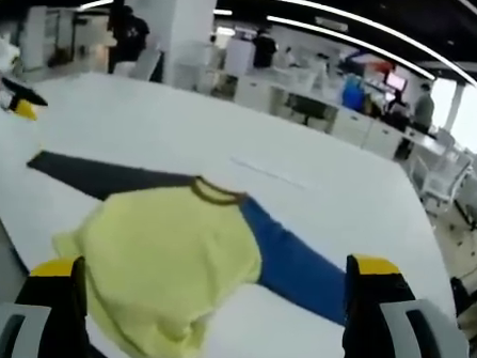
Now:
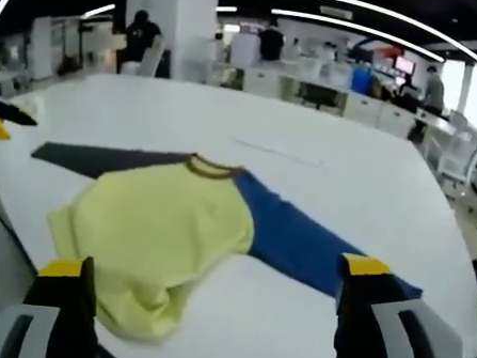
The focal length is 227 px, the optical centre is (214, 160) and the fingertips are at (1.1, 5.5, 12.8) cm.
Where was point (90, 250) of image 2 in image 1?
[105, 280]
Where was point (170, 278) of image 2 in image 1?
[191, 312]
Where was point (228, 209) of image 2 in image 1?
[236, 239]
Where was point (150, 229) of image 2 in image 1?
[164, 258]
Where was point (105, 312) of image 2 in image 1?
[130, 344]
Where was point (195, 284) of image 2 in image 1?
[212, 315]
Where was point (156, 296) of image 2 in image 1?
[180, 329]
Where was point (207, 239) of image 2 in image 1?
[220, 271]
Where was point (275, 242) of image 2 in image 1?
[282, 272]
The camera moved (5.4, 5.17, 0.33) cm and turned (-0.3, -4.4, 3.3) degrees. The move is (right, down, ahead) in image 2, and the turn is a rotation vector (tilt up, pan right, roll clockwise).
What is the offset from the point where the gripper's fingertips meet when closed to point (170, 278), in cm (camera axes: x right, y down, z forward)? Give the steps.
Same point in image 1: (191, 312)
Lens distortion: too large to triangulate
Estimated depth ≈ 23.6 cm
Right of the camera ≈ -5.2 cm
Down from the camera ≈ 13.8 cm
Offset = (right, down, depth) - fingertips = (-5.2, 13.8, 23.6) - (1.1, 5.5, 12.8) = (-6.3, 8.3, 10.8) cm
Between the fingers? no
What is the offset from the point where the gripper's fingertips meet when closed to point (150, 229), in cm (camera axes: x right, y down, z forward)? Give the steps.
Same point in image 1: (164, 258)
Lens distortion: small
With the camera's turn undone = (164, 258) rotated by (0.3, 4.4, -3.3) degrees = (188, 258)
Disparity in x = 188 - 150 = 38 px
Pixels from centre = 188 - 214 = -26 px
Depth = (focal length × move right - pixels from centre × move ahead) / disparity = (227 × 5.4 - (-26) × 0.33) / 38 = (1225.8 - (-8.58)) / 38 = 1234.38 / 38 = 32.5 cm
Right of the camera ≈ -9.7 cm
Down from the camera ≈ 10.6 cm
Offset = (right, down, depth) - fingertips = (-9.7, 10.6, 32.5) - (1.1, 5.5, 12.8) = (-10.8, 5.1, 19.7) cm
Between the fingers? no
